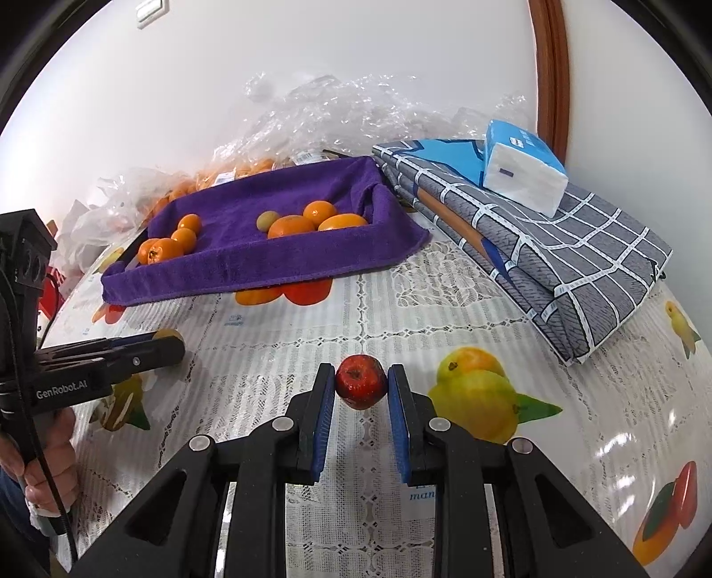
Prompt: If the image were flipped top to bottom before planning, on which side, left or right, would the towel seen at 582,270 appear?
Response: Right.

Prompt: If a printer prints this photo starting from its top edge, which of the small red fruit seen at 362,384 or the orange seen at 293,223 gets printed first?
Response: The orange.

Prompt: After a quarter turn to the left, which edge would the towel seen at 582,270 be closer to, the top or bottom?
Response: Top.

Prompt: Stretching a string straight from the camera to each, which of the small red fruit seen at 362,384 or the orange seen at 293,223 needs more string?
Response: The orange.

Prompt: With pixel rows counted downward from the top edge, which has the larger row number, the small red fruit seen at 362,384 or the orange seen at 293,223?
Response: The small red fruit.

